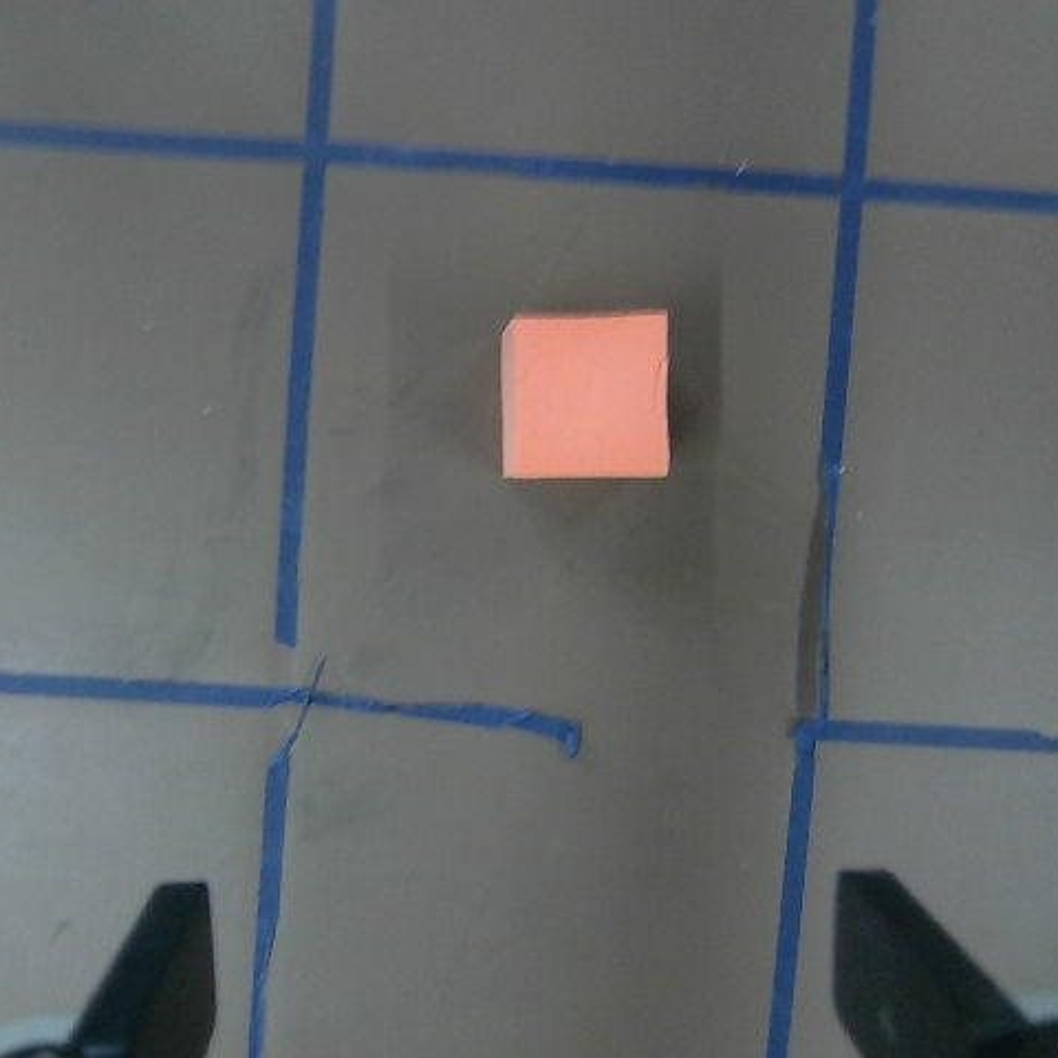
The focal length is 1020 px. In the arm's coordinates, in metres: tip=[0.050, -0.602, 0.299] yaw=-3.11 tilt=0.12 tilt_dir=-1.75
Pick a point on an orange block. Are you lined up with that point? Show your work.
Orange block: at (585, 380)
Going straight down, the gripper lands at: (459, 666)
Error right in the picture ≈ 0.049 m
Error up in the picture ≈ 0.118 m
Picture right, in the arm's axes = (cos(yaw), sin(yaw)) = (cos(-3.11), sin(-3.11)) = (-1.000, -0.032)
Picture up, in the arm's axes = (-sin(yaw), cos(yaw)) = (0.032, -1.000)
Move = error right · picture right + error up · picture up = 0.049 · (-1.000, -0.032) + 0.118 · (0.032, -1.000) = (-0.045, -0.120) m
New position = tip + move = (0.050, -0.602) + (-0.045, -0.120) = (0.005, -0.722) m
Distance to move = √((-0.045)² + (-0.120)²) = 0.128 m
Lined up (within 0.02 m)? 0.128 ≥ 0.02, so no
